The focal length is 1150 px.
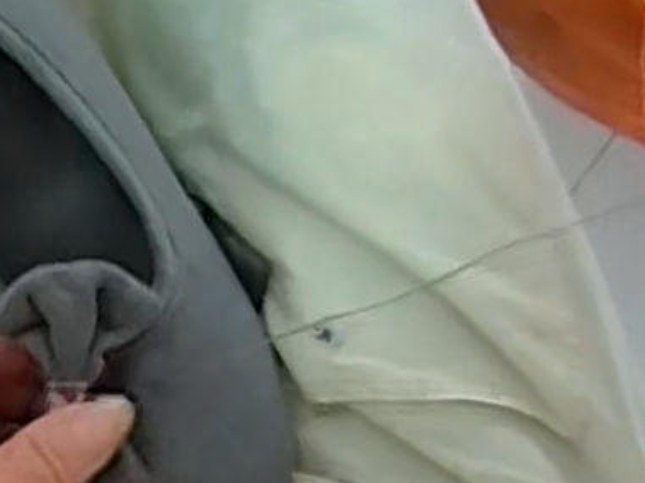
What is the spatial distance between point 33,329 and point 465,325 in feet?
0.46

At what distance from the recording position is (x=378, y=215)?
0.39m

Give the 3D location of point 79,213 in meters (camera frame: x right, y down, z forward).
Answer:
(-0.085, -0.010, 0.406)

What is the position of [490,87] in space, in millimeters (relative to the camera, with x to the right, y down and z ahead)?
(61, -56, 417)

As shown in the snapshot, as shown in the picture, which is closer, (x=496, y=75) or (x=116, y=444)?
(x=116, y=444)

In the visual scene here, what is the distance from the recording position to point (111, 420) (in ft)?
1.13

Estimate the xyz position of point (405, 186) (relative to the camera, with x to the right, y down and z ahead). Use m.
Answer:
(0.028, -0.019, 0.387)

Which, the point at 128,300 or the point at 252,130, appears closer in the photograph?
the point at 128,300

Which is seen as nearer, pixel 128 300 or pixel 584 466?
pixel 128 300

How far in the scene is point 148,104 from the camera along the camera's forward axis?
1.493 feet

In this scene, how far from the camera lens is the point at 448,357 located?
387 mm

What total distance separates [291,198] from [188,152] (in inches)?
1.95

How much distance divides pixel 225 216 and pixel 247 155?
0.03 m

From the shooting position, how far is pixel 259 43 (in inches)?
15.54

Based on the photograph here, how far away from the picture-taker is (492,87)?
0.42 m

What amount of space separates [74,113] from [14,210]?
0.05 meters

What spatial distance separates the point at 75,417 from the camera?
338mm

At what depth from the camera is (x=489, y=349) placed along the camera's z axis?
38.7cm

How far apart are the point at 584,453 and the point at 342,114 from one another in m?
0.14

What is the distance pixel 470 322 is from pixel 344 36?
4.14 inches

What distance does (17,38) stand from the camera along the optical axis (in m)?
0.37
